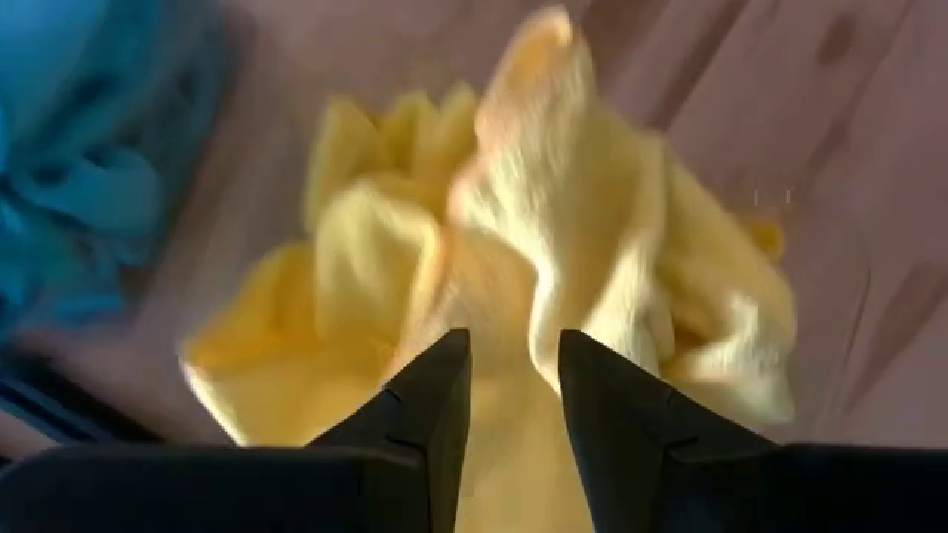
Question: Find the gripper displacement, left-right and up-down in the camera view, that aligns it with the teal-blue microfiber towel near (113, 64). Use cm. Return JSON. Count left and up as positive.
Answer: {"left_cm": 15.5, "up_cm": 6.8}

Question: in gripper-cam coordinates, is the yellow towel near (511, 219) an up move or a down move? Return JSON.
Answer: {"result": "up"}

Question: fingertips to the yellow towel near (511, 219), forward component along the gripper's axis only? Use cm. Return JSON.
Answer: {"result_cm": 6.4}

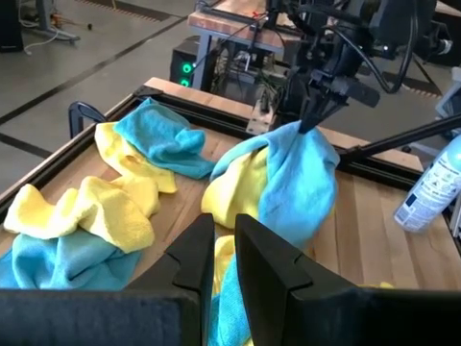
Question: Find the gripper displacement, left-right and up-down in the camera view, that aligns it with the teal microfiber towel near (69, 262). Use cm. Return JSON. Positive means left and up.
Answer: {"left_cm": 16.0, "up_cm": -16.1}

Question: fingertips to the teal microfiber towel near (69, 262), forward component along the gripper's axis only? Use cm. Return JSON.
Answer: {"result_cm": 20.4}

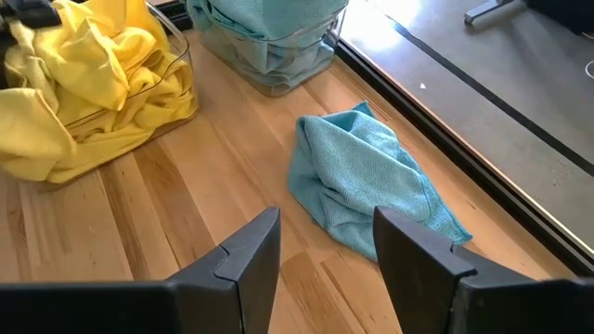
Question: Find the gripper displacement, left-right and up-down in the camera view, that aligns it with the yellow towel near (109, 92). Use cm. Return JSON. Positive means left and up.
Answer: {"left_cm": 20.9, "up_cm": 2.0}

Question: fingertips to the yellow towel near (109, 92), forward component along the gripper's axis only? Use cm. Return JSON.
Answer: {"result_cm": 21.8}

